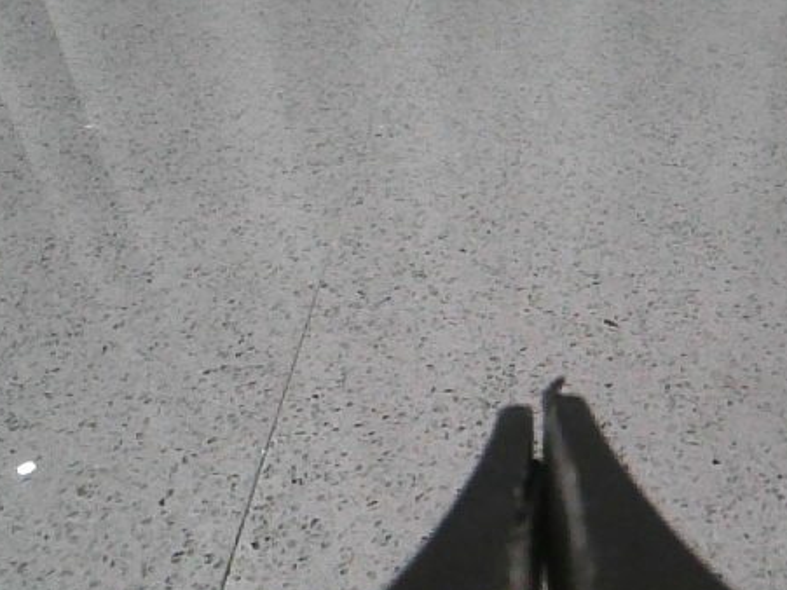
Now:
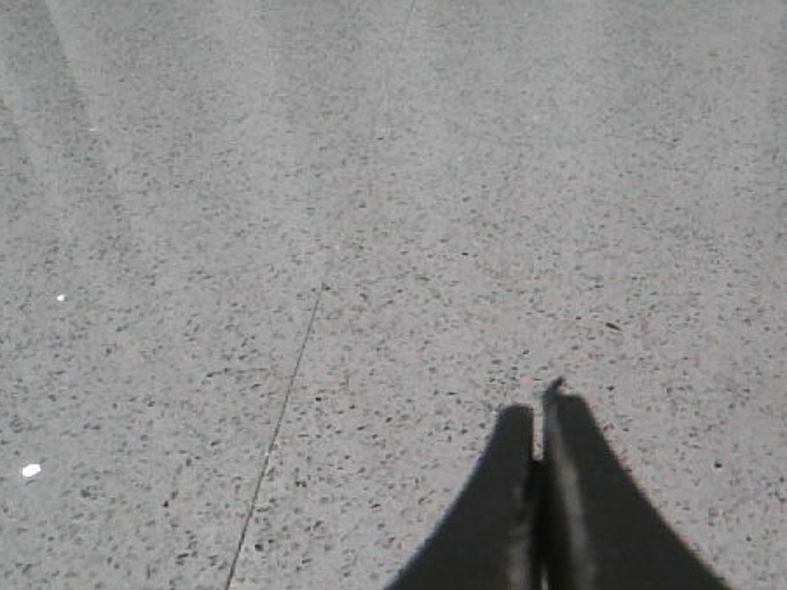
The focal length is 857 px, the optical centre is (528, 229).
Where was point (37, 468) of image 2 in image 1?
[32, 466]
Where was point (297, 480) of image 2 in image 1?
[294, 478]
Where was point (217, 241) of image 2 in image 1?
[214, 238]
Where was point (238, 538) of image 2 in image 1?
[234, 536]
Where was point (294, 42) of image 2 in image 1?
[291, 39]
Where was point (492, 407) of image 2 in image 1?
[490, 404]
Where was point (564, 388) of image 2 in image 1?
[563, 387]
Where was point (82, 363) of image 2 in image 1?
[79, 361]
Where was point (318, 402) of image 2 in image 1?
[315, 399]
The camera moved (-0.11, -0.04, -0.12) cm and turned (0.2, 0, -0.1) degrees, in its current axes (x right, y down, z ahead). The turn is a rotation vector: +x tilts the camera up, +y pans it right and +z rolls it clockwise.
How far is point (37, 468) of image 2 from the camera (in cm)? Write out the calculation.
In image 1: (32, 466)
Lens distortion: small
Corrected for the turn = (32, 466) rotated by (-0.2, 0, 0.1) degrees = (31, 468)
Shift in x = 31 - 37 = -6 px, too small to triangulate
Depth ≈ 29.6 cm
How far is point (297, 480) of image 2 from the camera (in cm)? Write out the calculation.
In image 1: (294, 478)
Lens distortion: small
Corrected for the turn = (294, 478) rotated by (-0.2, 0, 0.1) degrees = (293, 481)
Shift in x = 293 - 297 = -4 px, too small to triangulate
Depth ≈ 29.1 cm
